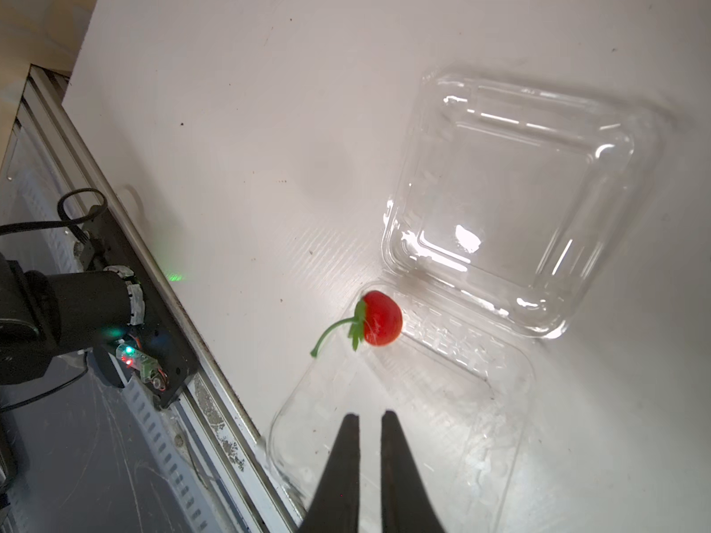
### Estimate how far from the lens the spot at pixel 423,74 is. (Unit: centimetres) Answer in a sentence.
From the viewpoint of this photo, the spot at pixel 423,74 is 17 centimetres away.

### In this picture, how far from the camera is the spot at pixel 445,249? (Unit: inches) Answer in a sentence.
Seen from the camera, the spot at pixel 445,249 lies at a depth of 7 inches.

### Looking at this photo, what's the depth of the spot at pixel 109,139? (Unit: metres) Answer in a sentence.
Relative to the camera, the spot at pixel 109,139 sits at a depth of 0.31 metres.

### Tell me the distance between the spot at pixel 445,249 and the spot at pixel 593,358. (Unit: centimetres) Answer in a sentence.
Taking depth into account, the spot at pixel 445,249 and the spot at pixel 593,358 are 9 centimetres apart.

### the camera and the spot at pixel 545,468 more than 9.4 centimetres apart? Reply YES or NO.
YES.

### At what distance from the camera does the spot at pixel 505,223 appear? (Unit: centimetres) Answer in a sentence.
In camera coordinates, the spot at pixel 505,223 has a depth of 16 centimetres.

